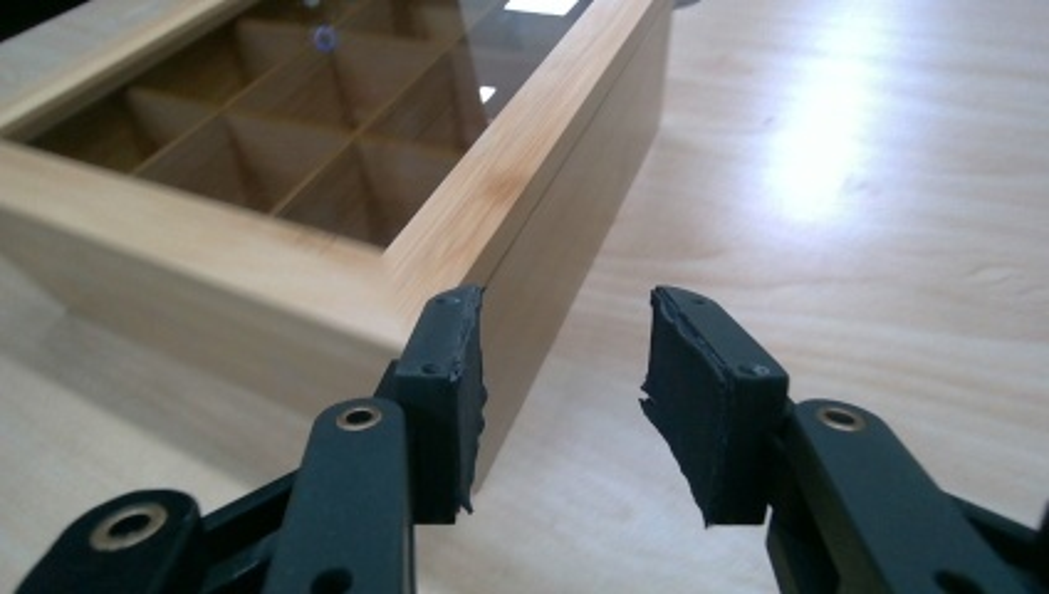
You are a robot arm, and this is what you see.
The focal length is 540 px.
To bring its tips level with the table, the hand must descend 3 inches.
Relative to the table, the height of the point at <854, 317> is 0 inches.
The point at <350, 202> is 2 inches above the table.
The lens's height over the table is 7 inches.
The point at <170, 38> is 3 inches above the table.
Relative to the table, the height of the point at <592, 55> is 3 inches.
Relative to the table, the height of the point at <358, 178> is 2 inches.
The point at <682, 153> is 0 inches above the table.
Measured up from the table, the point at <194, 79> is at 2 inches.
